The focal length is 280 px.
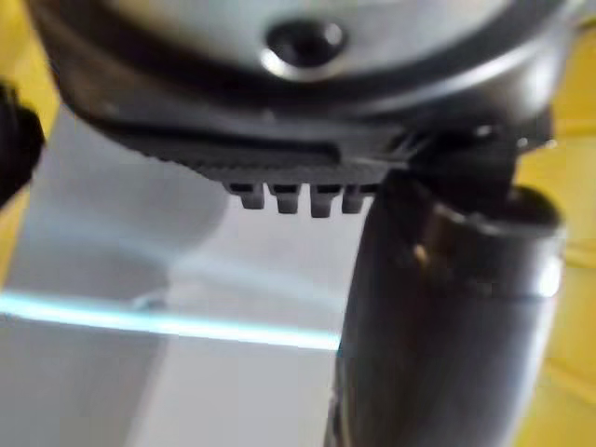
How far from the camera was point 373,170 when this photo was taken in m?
0.064

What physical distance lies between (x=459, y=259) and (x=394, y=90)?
0.098ft

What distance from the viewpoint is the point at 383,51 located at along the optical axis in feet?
0.141

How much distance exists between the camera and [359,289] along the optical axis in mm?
63

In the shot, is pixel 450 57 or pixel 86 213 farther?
pixel 86 213

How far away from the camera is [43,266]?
0.190 meters

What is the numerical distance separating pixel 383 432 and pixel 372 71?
68 millimetres

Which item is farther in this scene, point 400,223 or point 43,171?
point 43,171

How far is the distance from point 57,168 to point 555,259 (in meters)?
0.252

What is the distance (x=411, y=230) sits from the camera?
0.171 feet

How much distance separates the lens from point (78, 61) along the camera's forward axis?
0.043 m

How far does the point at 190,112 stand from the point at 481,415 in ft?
0.243

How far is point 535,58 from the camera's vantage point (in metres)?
0.041

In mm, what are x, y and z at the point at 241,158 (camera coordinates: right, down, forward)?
(-15, -18, 60)

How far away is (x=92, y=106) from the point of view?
4.8cm

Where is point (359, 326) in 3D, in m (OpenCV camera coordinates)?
(0.011, 0.019, 0.063)

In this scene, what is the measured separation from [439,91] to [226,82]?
0.115 feet

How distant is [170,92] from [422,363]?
65 mm

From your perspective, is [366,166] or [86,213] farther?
[86,213]

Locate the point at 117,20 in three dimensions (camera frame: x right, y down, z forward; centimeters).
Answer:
(-2.9, -3.3, 4.1)

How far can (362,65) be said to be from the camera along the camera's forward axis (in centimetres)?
4.5
